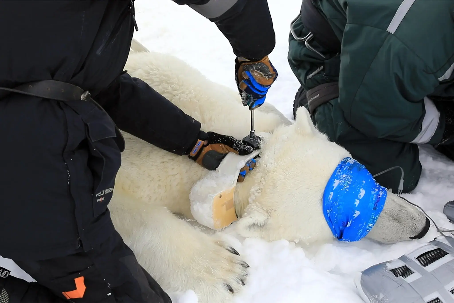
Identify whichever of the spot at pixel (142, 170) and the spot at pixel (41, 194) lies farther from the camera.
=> the spot at pixel (142, 170)
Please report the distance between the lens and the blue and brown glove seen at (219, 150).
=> 37.8 inches
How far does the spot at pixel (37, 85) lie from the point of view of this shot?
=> 24.8 inches
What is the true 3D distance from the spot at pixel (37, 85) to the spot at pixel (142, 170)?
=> 14.2 inches
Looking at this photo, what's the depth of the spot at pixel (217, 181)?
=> 35.6 inches
